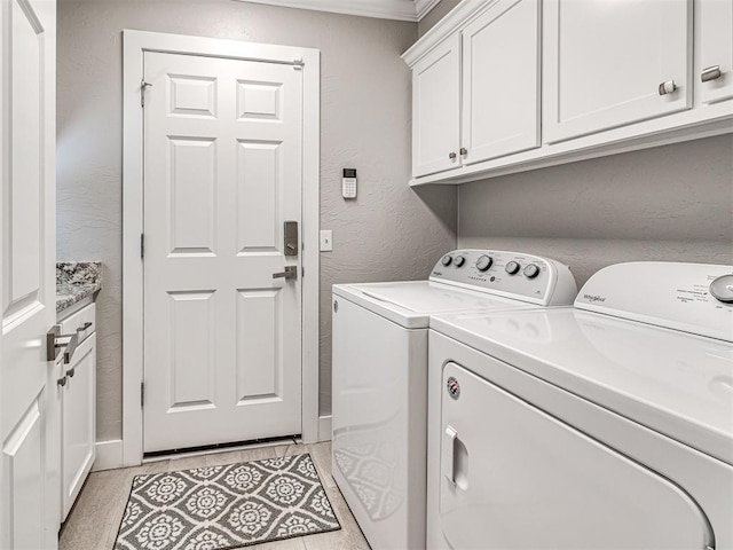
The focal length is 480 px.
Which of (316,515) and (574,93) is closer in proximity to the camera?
(574,93)

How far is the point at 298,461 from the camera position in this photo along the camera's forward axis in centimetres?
239

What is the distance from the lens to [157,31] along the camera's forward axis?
7.54 ft

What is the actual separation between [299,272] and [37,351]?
5.37ft

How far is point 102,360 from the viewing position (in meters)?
2.30

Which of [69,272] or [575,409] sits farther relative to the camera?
[69,272]

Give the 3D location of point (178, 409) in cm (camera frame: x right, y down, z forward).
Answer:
(-94, 67, 242)

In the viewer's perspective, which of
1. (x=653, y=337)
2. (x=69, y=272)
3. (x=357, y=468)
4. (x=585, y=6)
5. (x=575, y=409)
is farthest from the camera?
(x=69, y=272)

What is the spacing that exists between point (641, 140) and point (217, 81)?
1922 mm

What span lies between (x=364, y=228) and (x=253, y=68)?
3.24ft

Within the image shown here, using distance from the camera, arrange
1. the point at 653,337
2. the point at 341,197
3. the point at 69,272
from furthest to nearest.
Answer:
1. the point at 341,197
2. the point at 69,272
3. the point at 653,337

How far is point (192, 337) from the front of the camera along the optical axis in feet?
7.95

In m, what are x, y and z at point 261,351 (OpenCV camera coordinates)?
(-0.55, 0.40, 2.52)

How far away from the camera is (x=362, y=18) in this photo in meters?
2.59

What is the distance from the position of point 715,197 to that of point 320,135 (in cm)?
180

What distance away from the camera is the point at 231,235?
2445mm

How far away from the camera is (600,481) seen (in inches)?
29.8

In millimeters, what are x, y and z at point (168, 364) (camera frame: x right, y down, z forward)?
(-978, 445, 2395)

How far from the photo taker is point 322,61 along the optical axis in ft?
8.36

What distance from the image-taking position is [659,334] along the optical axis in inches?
44.0

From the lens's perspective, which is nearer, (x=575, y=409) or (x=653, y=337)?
(x=575, y=409)

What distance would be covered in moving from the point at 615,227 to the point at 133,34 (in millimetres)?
2238

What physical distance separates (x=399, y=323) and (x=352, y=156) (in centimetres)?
142
